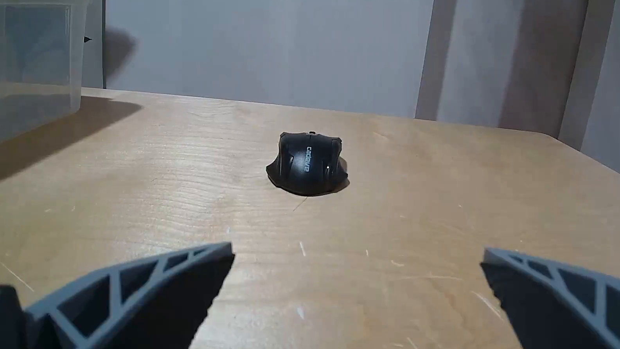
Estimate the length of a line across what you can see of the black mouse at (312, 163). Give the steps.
True size ≈ 6.9 cm
Edge pixels: (267, 165), (341, 162)
Apparent size = sqrt((341 - 267)^2 + (165 - 162)^2) = 74 px
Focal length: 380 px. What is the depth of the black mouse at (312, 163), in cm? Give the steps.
Distance = focal length * true size / apparent size = 380 * 6.9 / 74 = 35.4 cm
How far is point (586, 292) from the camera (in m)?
0.08
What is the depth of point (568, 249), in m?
0.28
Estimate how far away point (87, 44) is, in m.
1.36
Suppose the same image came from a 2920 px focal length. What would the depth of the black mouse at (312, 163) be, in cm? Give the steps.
Distance = focal length * true size / apparent size = 2920 * 6.9 / 74 = 272.3 cm
